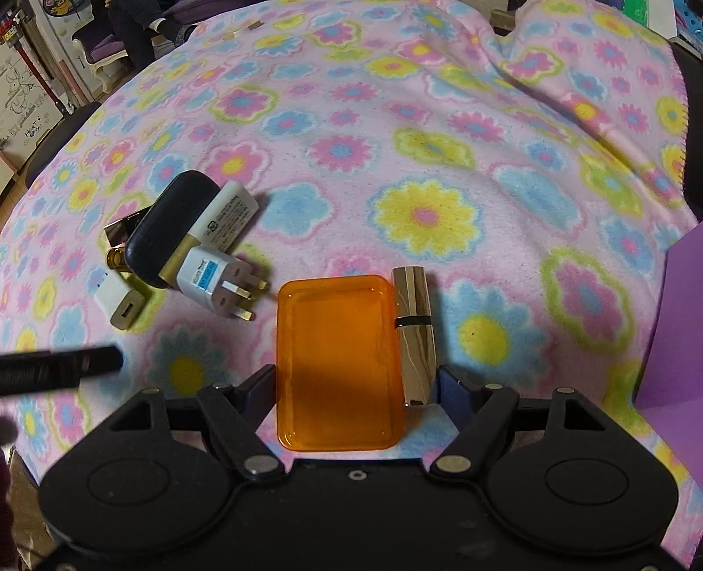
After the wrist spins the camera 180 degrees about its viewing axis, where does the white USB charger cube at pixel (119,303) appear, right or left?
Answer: right
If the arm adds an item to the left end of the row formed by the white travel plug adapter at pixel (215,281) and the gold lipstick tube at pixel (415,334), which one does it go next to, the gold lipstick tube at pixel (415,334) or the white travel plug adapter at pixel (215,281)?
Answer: the white travel plug adapter
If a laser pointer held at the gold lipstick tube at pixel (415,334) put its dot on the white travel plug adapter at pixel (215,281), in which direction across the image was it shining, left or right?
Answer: left
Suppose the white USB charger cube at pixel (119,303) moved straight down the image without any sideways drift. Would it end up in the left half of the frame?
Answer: yes
